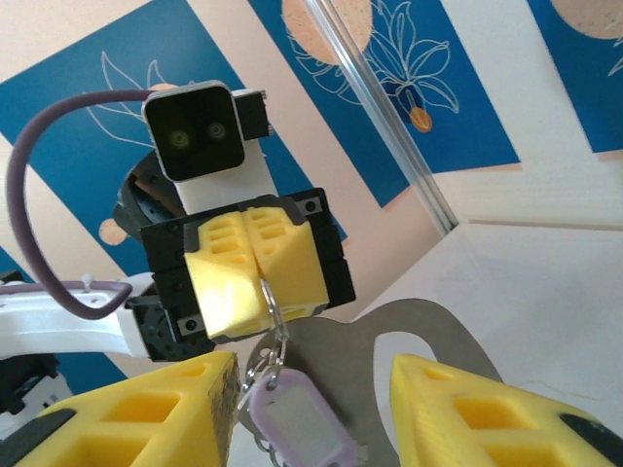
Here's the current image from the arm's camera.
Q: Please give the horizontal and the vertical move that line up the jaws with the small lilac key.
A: left 0.7cm, then down 3.1cm
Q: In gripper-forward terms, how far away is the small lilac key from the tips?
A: around 1.2cm
